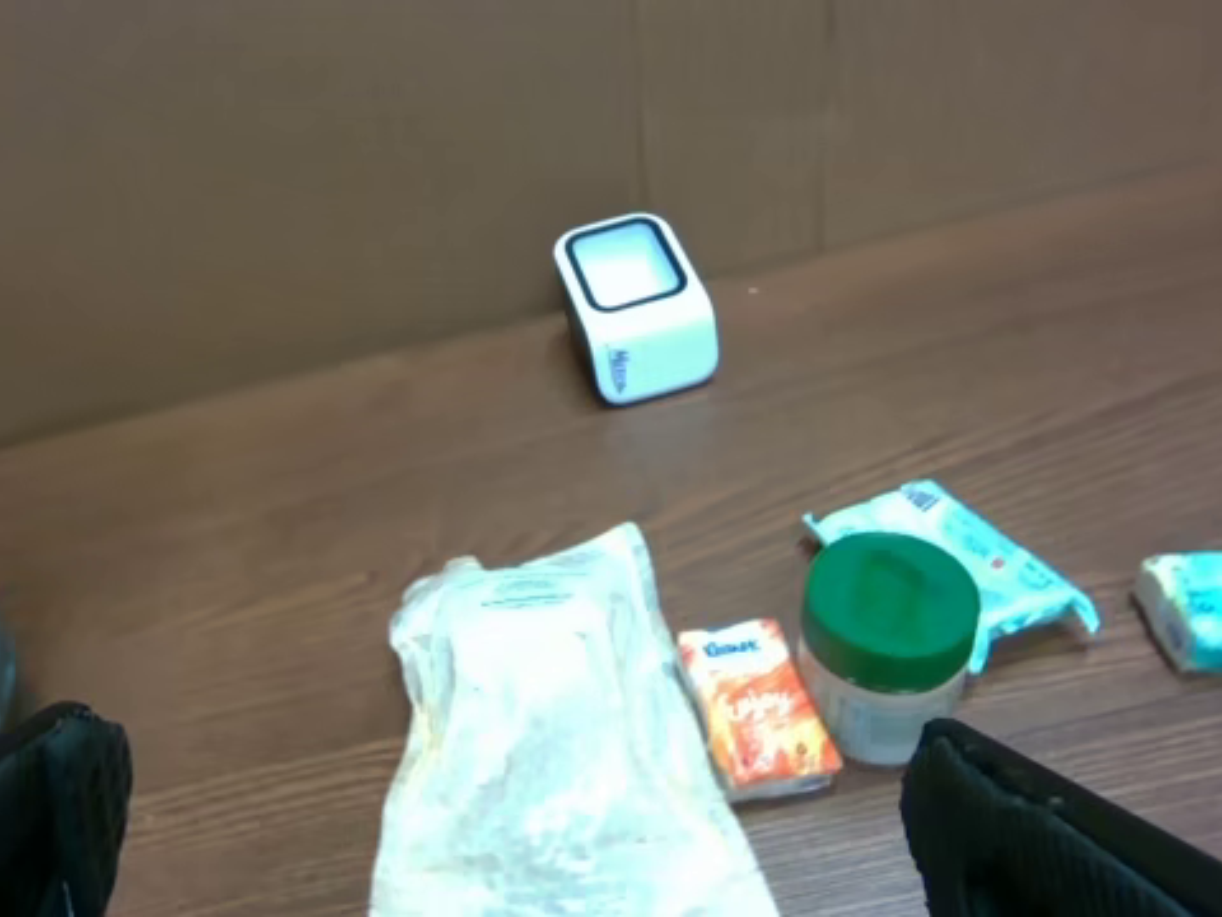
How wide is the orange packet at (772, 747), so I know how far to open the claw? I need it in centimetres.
I'd put it at 4.5 cm.

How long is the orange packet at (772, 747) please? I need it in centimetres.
around 7.8 cm

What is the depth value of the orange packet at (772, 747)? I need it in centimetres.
The camera is 35.2 cm from the orange packet at (772, 747).

